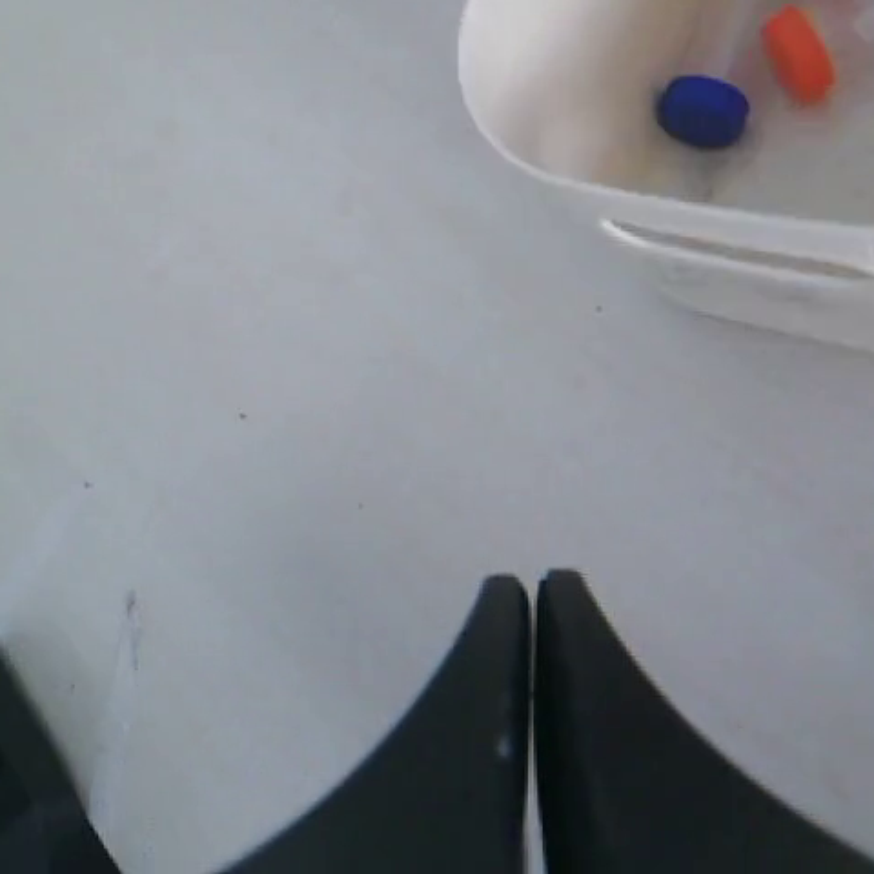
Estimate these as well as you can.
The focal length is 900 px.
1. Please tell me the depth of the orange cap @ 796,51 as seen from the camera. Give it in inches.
Close to 13.7 inches.
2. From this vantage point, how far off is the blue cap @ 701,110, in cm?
About 34.4 centimetres from the camera.
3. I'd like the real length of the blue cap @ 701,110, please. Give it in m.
Around 0.037 metres, longest side.
